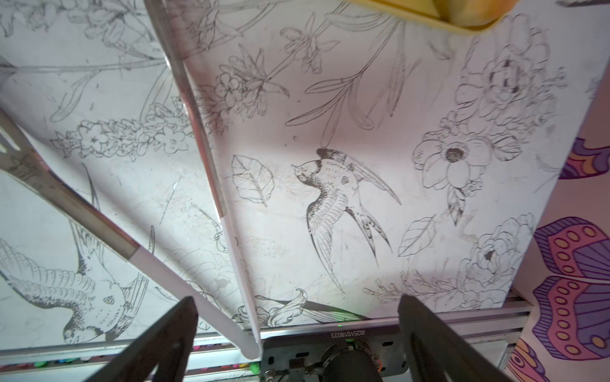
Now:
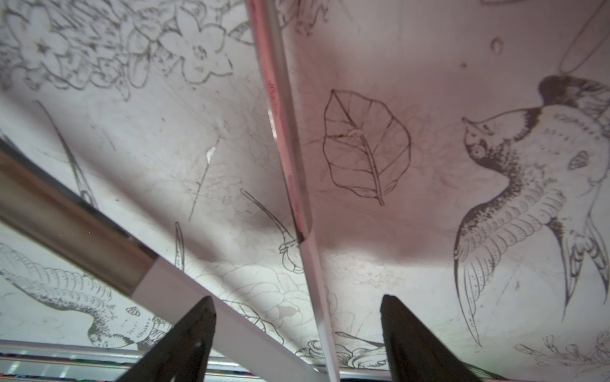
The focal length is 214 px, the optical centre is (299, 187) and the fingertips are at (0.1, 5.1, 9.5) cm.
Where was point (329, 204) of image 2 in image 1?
[239, 208]
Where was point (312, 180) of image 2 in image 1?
[229, 196]
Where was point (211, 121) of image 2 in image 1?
[177, 170]
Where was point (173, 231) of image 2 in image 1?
[148, 232]
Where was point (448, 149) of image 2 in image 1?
[289, 177]
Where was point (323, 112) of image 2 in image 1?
[231, 164]
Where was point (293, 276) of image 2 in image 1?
[224, 255]
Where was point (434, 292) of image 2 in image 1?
[306, 256]
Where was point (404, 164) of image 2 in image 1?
[272, 185]
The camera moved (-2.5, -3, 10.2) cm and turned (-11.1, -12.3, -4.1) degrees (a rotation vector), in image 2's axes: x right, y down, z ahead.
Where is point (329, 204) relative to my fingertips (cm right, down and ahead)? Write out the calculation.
In image 1: (239, 208)
Lens distortion: small
With the camera's turn undone = (239, 208) rotated by (11.1, 12.3, 4.1) degrees = (287, 164)
Disparity in x = 287 - 329 = -42 px
Pixels from centre = 287 - 299 = -12 px
Depth = (focal length * move right - pixels from centre * move ahead) / disparity = (214 * (-2.5) - (-12) * 10.2) / (-42) = (-535 - (-122.4)) / (-42) = -412.6 / (-42) = 9.8 cm
Right of the camera = (x - centre x) * depth / focal length = (329 - 299) * 9.8 / 214 = 1.4 cm
Down from the camera = (y - centre y) * depth / focal length = (204 - 187) * 9.8 / 214 = 0.8 cm
Offset = (right, down, depth) - fingertips = (1.4, 0.8, 9.8) - (0.1, 5.1, 9.5) = (1.3, -4.3, 0.3) cm
Would the fingertips close on that exact spot? no
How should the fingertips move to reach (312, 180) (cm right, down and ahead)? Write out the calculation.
In image 1: (229, 196)
Lens distortion: small
With the camera's turn undone = (229, 196) rotated by (11.1, 12.3, 4.1) degrees = (278, 151)
Disparity in x = 278 - 312 = -34 px
Pixels from centre = 278 - 299 = -21 px
Depth = (focal length * move right - pixels from centre * move ahead) / disparity = (214 * (-2.5) - (-21) * 10.2) / (-34) = (-535 - (-214.2)) / (-34) = -320.8 / (-34) = 9.4 cm
Right of the camera = (x - centre x) * depth / focal length = (312 - 299) * 9.4 / 214 = 0.6 cm
Down from the camera = (y - centre y) * depth / focal length = (180 - 187) * 9.4 / 214 = -0.3 cm
Offset = (right, down, depth) - fingertips = (0.6, -0.3, 9.4) - (0.1, 5.1, 9.5) = (0.5, -5.4, -0.1) cm
Would the fingertips close on that exact spot? no
